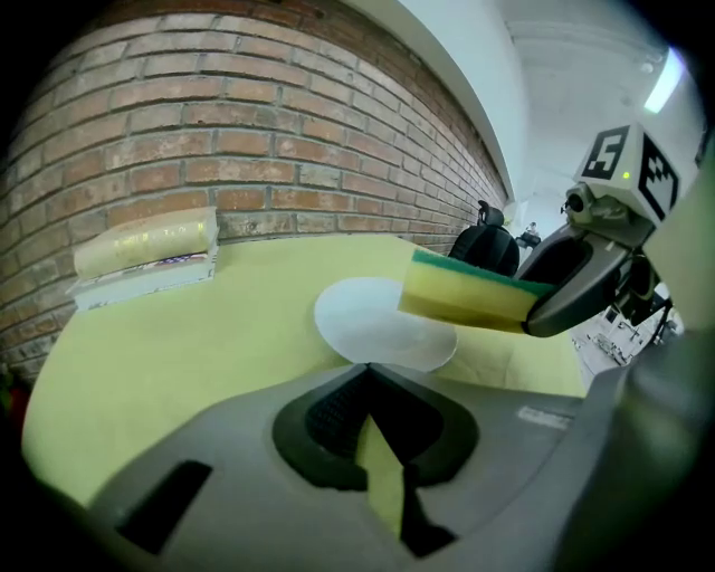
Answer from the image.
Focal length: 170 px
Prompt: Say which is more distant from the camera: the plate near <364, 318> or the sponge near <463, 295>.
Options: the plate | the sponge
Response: the plate

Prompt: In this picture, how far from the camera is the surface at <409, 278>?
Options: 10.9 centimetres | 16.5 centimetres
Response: 10.9 centimetres

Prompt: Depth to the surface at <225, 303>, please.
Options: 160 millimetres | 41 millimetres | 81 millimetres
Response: 160 millimetres

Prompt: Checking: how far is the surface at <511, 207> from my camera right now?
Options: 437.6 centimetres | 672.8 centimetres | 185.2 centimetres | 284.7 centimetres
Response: 185.2 centimetres

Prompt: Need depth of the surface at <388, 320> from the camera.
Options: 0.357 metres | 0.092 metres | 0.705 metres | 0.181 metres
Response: 0.181 metres

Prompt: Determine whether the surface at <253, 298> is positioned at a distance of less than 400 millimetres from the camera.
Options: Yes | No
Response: Yes

